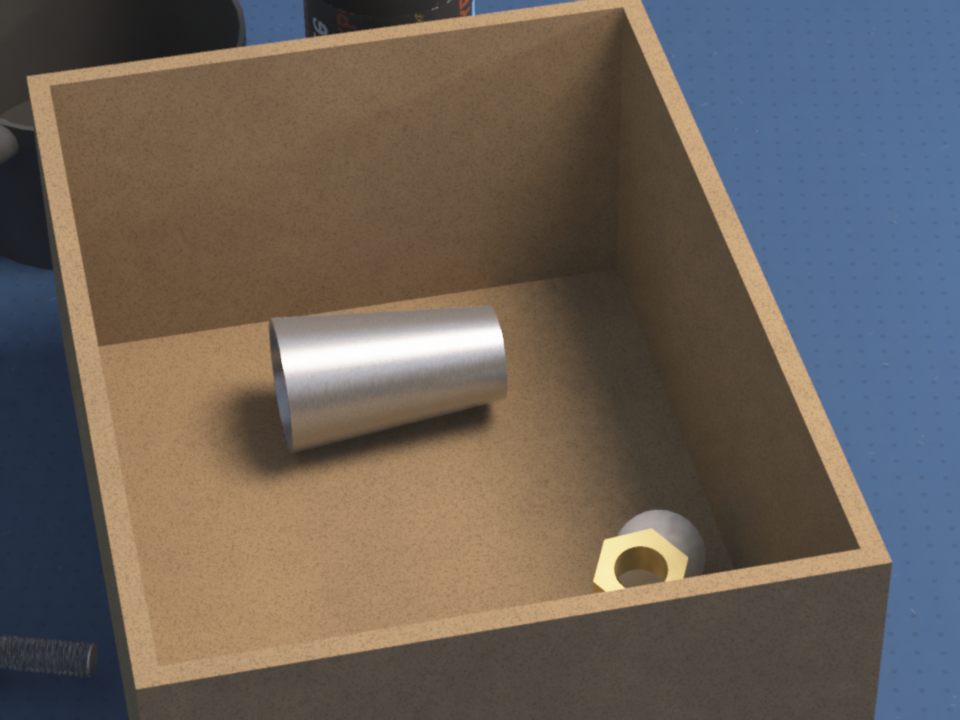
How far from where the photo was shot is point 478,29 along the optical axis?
1.464 m

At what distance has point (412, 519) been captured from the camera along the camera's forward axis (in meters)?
1.449

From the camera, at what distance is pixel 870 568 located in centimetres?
119.1

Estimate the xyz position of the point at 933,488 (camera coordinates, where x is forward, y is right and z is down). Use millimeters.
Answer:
(1465, 220, 62)

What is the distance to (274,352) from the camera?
149.6 centimetres

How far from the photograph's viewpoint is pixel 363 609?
140.5 cm

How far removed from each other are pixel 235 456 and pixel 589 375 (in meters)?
0.184

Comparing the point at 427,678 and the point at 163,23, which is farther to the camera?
the point at 163,23

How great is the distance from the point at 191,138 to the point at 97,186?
52mm

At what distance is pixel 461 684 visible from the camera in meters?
1.184

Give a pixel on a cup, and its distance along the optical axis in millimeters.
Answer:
(382, 370), 1449 millimeters

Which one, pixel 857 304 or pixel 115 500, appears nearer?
pixel 115 500

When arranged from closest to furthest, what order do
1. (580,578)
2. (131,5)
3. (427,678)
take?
(427,678) → (580,578) → (131,5)

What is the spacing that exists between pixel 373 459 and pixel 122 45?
344mm

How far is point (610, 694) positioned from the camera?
1207 millimetres

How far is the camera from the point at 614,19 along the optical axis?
4.850 feet

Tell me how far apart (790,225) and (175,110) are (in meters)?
0.354

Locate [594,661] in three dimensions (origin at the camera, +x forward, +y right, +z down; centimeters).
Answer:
(119.2, 4.5, 11.9)
